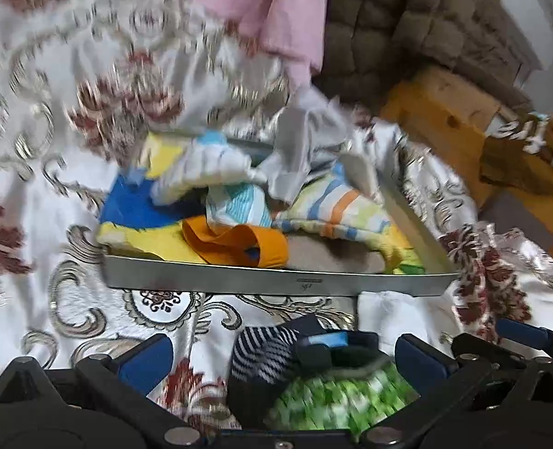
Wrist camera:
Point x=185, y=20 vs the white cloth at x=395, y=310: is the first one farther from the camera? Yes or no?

yes

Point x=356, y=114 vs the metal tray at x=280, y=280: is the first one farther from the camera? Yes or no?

yes

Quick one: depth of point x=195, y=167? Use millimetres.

Point x=195, y=167 is at a depth of 300 mm.

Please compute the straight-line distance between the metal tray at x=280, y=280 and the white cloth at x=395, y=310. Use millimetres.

The metal tray at x=280, y=280 and the white cloth at x=395, y=310 sit about 107 mm from each other.

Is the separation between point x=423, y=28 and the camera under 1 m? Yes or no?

yes

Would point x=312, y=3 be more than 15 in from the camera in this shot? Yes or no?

yes

